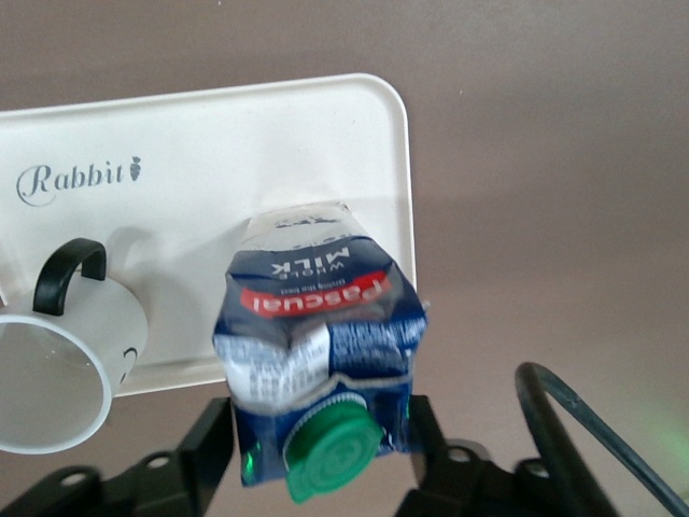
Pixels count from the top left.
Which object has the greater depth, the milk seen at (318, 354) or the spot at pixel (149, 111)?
spot at pixel (149, 111)

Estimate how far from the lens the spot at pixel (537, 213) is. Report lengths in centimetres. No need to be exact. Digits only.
34

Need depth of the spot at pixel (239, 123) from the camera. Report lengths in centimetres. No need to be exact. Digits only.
29

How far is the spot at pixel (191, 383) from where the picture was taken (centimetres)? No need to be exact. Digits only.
34

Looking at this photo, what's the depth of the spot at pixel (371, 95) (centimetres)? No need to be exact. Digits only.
29

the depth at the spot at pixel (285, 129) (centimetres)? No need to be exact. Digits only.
29

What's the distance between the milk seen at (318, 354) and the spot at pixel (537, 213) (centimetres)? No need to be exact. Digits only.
27

